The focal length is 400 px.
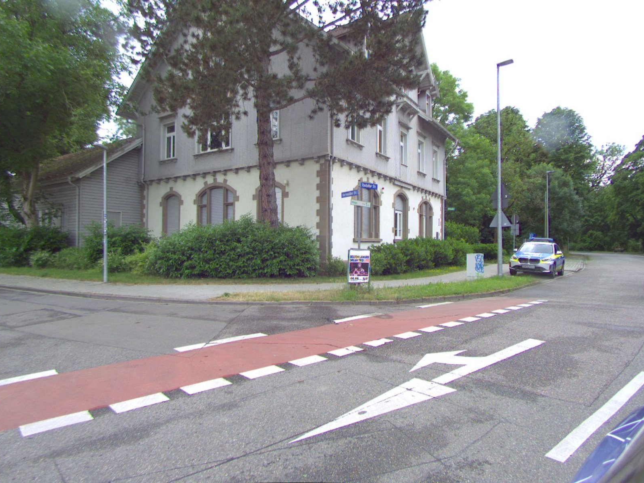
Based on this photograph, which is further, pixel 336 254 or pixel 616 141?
pixel 616 141

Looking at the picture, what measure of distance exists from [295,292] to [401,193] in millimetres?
14142

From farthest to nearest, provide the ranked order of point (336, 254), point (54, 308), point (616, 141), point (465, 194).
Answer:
point (616, 141)
point (465, 194)
point (336, 254)
point (54, 308)

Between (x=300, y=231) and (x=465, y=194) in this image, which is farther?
(x=465, y=194)

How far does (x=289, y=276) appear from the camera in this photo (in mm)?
14136

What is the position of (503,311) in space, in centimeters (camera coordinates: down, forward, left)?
(144, 875, -384)

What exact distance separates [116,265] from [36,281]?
105 inches

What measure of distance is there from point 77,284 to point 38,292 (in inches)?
46.6

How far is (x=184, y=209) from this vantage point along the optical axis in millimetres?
21121

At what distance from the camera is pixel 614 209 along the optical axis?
3266 inches

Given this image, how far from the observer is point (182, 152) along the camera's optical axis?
21.0 m

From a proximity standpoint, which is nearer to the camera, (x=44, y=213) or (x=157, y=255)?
(x=157, y=255)

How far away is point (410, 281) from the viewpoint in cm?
1430

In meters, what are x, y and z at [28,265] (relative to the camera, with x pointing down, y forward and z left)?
(1.14, 18.70, 14.31)

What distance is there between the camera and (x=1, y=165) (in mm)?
20066

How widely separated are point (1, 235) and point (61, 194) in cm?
373

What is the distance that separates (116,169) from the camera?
72.3 feet

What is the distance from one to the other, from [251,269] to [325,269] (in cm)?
364

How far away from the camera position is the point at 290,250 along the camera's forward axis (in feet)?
44.6

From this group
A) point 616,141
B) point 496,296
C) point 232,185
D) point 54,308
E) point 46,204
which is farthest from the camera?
point 616,141

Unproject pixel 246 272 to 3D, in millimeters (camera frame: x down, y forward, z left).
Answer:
(1032, 13555, 2591)

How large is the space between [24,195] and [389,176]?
1876 centimetres

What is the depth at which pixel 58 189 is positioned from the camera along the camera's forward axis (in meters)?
21.7
